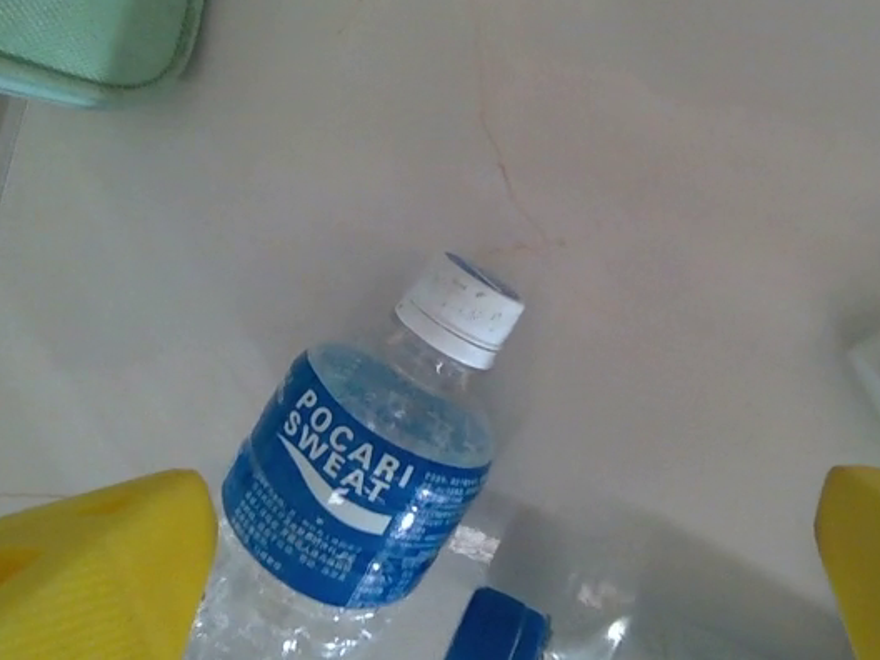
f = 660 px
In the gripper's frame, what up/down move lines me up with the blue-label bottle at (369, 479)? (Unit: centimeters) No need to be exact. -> down 4
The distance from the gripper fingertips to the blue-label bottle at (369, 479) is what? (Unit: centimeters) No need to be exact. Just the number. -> 7
